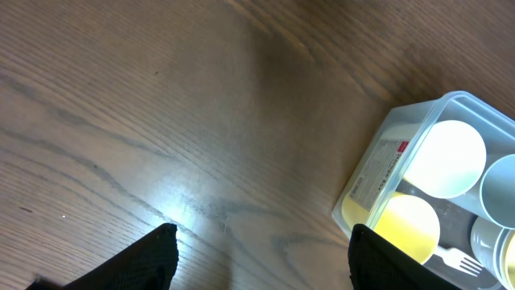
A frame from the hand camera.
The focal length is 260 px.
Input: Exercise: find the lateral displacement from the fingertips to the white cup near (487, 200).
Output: 23.1 centimetres to the right to line up with the white cup near (487, 200).
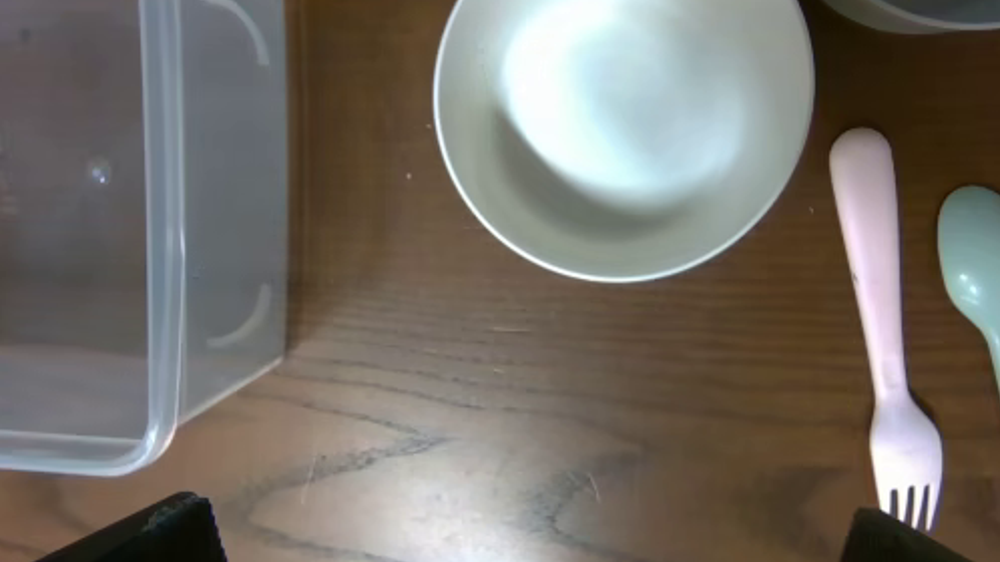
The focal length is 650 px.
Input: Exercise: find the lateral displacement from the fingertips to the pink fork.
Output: 12.4 centimetres to the right to line up with the pink fork.
